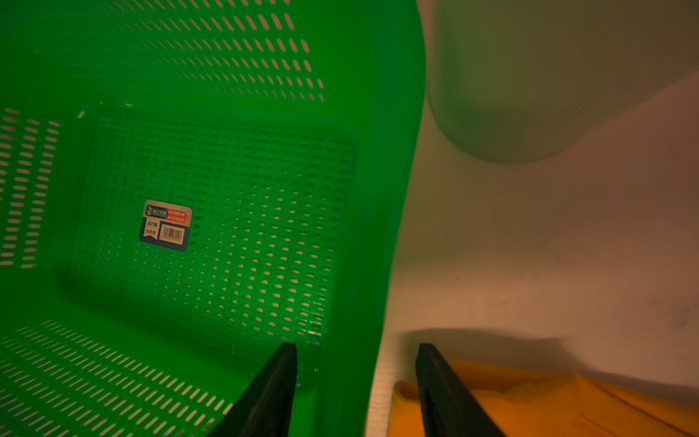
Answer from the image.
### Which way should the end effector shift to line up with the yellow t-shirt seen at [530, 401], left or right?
Right.

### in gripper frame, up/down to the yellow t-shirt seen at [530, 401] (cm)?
4.2 centimetres down.

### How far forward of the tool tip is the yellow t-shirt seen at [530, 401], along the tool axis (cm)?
0.9 centimetres.

